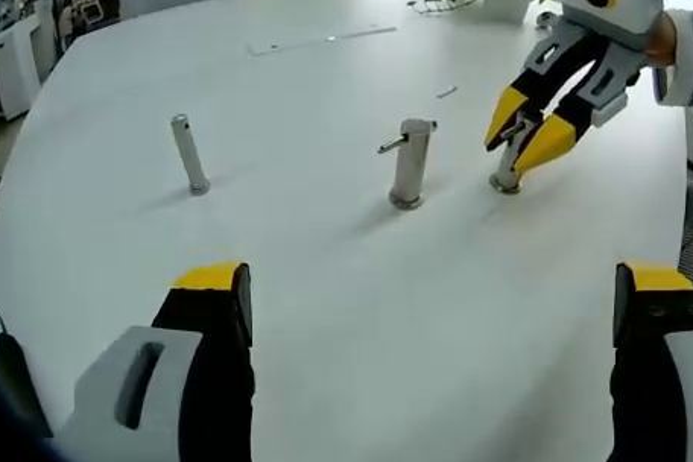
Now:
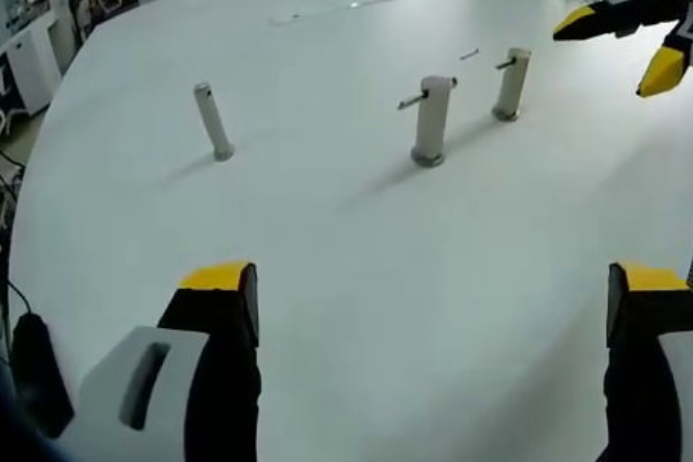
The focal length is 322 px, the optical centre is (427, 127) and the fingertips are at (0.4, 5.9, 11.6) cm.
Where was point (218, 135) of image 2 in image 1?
[194, 168]
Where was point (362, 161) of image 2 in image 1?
[340, 203]
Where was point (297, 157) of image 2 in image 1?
[274, 195]
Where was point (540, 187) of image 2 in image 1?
[518, 229]
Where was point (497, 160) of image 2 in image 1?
[476, 203]
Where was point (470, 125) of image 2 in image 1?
[448, 167]
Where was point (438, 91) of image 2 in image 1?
[418, 135]
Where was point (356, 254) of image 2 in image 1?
[336, 297]
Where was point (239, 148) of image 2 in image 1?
[216, 183]
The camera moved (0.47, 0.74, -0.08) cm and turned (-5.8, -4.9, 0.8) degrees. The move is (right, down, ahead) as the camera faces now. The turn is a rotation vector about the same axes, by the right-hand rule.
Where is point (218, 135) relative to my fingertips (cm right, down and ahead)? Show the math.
In image 1: (194, 168)
Lens distortion: too large to triangulate
Depth ≈ 20.7 cm
Right of the camera ≈ -15.9 cm
Down from the camera ≈ 0.5 cm
From the fingertips = (right, down, depth) - fingertips = (-15.9, 0.5, 20.7) - (0.4, 5.9, 11.6) = (-16.3, -5.4, 9.1) cm
Is that point where the fingertips would close? no
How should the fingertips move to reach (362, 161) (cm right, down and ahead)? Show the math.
In image 1: (340, 203)
Lens distortion: small
Corrected for the turn = (340, 203) rotated by (5.8, 4.9, -0.8) degrees = (371, 169)
Parallax in x = 371 - 362 = 9 px, too small to triangulate
Depth ≈ 23.4 cm
Right of the camera = (x - centre x) × depth / focal length = (362 - 427) × 23.4 / 322 = -4.7 cm
Down from the camera = (y - centre y) × depth / focal length = (161 - 127) × 23.4 / 322 = 2.5 cm
From the fingertips = (right, down, depth) - fingertips = (-4.7, 2.5, 23.4) - (0.4, 5.9, 11.6) = (-5.1, -3.4, 11.8) cm
Is that point where the fingertips would close? no
